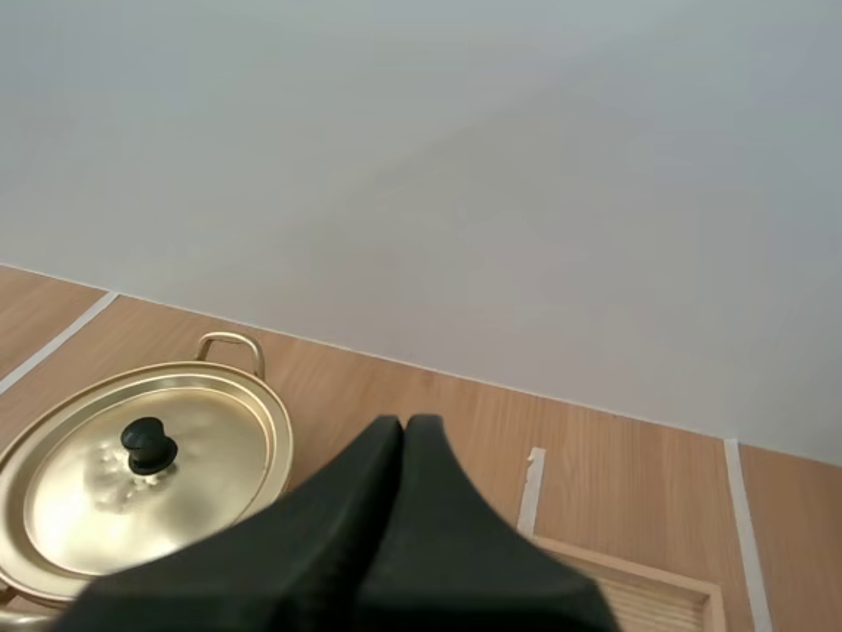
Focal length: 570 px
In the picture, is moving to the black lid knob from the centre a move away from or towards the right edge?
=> Away from
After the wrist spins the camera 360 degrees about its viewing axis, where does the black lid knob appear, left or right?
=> Left
